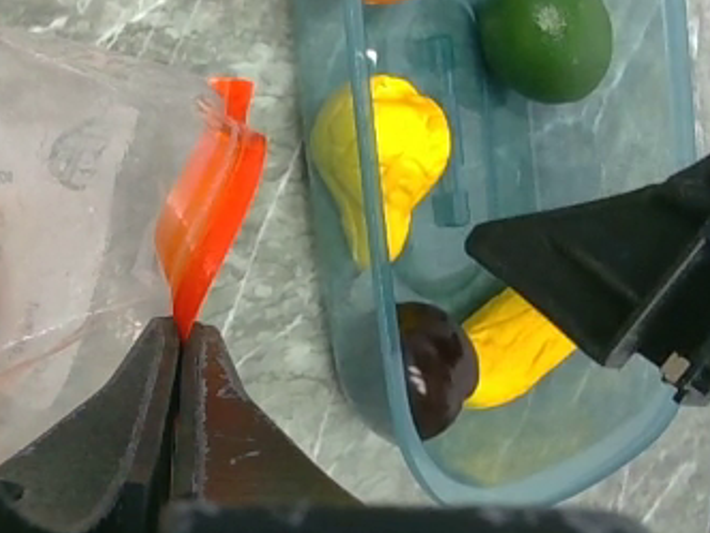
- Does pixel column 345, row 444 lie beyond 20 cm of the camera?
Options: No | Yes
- Yes
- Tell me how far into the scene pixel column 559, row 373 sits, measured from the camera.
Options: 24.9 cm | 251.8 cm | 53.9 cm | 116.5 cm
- 53.9 cm
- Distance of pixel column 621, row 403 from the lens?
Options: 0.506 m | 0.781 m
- 0.506 m
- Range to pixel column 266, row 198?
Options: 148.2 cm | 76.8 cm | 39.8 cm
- 39.8 cm
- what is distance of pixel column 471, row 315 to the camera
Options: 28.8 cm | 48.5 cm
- 48.5 cm
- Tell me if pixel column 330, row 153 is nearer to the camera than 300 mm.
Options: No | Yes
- No
